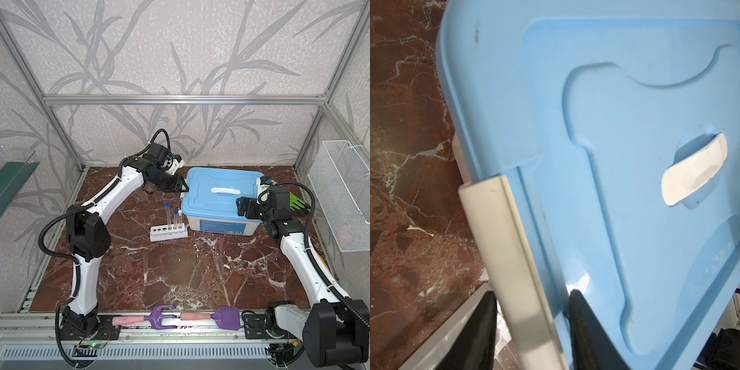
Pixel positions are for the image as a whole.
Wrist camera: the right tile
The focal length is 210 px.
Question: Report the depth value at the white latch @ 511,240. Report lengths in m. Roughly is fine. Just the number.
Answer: 0.08

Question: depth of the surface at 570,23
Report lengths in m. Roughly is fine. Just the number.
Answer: 0.10

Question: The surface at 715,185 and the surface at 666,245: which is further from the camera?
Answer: surface at 715,185

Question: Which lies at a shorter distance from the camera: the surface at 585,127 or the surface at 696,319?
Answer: surface at 585,127

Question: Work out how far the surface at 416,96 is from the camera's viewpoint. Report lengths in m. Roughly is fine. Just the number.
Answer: 0.21

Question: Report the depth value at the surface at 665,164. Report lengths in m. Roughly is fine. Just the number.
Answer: 0.15

